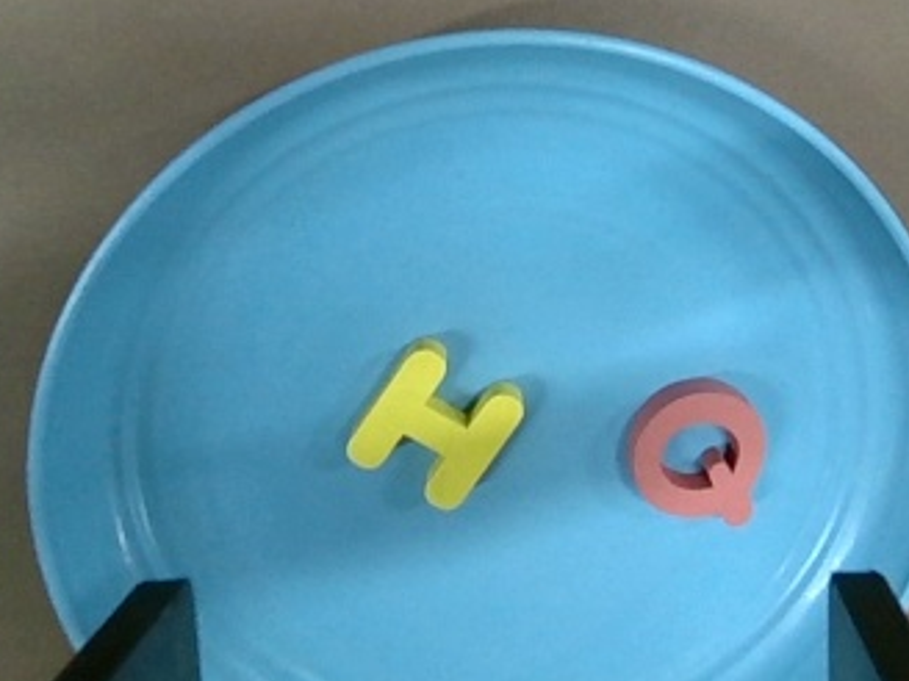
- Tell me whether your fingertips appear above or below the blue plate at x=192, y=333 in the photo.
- In the photo, the fingertips are below the blue plate at x=192, y=333.
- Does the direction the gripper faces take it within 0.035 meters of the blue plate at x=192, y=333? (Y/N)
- N
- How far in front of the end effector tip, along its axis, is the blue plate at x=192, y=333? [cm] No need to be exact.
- 7 centimeters more.
